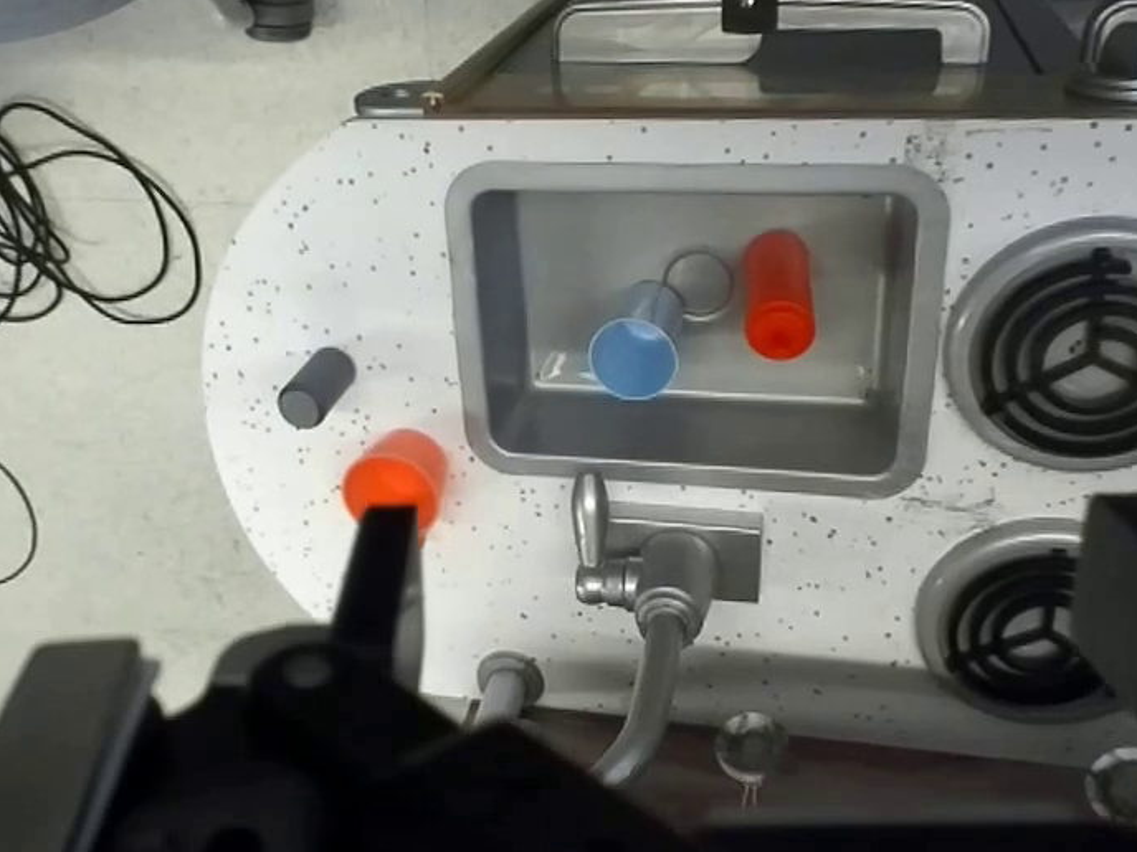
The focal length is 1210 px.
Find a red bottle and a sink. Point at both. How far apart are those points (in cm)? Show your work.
Red bottle: at (777, 289), depth ≈ 59.0 cm
Sink: at (716, 435), depth ≈ 66.6 cm
Offset across the image ≈ 7.5 cm
Depth offset = 66.6 − 59.0 = 7.6 cm
Total distance = √(offset across the image² + depth offset²) = √(7.5² + 7.6²) = 10.7 cm
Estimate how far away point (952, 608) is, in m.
0.632
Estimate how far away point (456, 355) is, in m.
0.692
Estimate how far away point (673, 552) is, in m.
0.645
